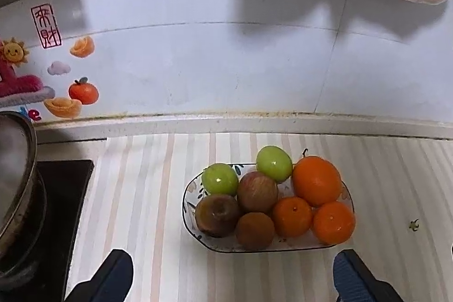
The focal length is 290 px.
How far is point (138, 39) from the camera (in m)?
0.393
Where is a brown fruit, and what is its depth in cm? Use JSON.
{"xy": [256, 190], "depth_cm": 40.5}
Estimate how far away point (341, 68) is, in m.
0.452
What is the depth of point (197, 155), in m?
0.524
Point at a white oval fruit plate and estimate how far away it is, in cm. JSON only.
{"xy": [194, 187], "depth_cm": 45.5}
